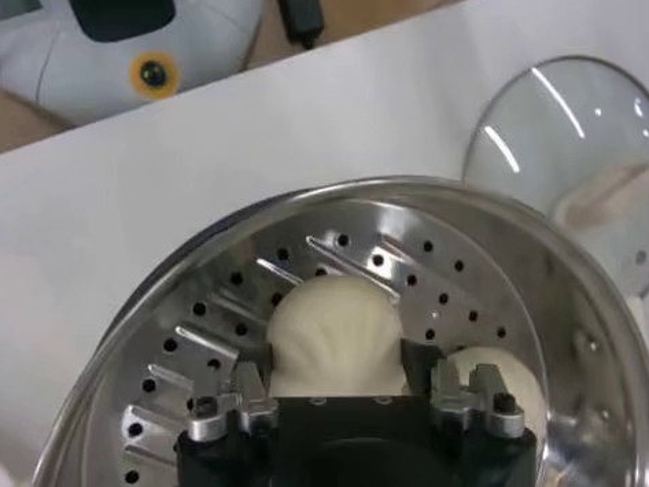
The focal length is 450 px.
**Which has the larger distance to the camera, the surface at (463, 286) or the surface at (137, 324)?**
the surface at (463, 286)

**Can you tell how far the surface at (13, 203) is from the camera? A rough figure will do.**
34 centimeters

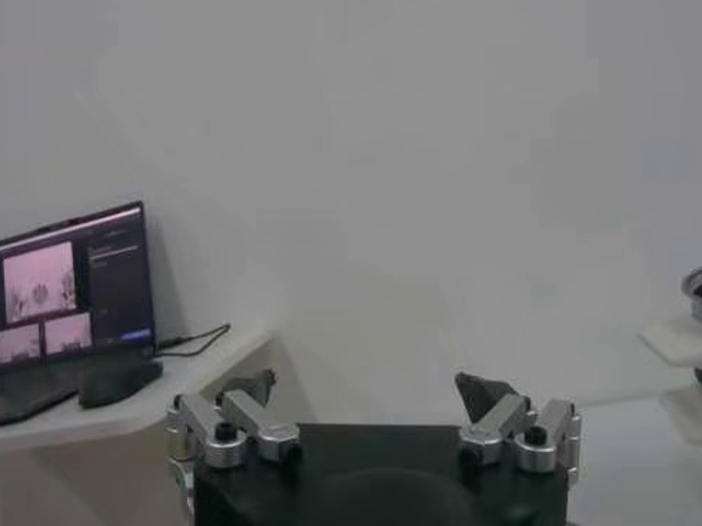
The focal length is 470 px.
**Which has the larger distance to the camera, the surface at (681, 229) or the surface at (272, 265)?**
the surface at (272, 265)

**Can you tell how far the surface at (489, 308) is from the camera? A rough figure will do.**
72 centimeters

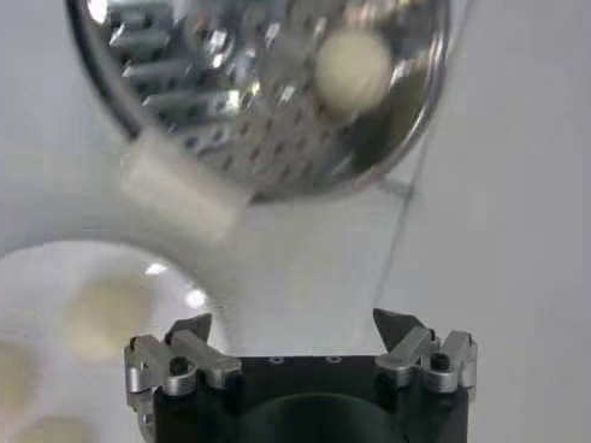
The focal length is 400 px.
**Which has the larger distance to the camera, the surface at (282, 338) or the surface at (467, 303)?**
the surface at (467, 303)

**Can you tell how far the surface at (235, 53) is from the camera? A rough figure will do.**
33 centimeters

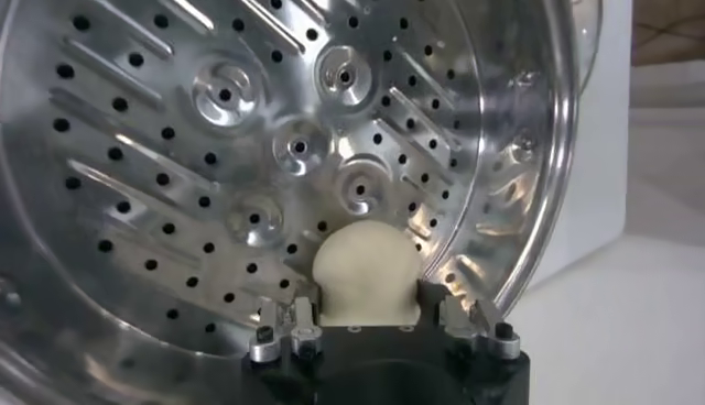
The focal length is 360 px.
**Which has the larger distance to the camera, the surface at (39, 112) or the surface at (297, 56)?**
the surface at (297, 56)

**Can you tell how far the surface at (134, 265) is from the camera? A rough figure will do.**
20 centimeters

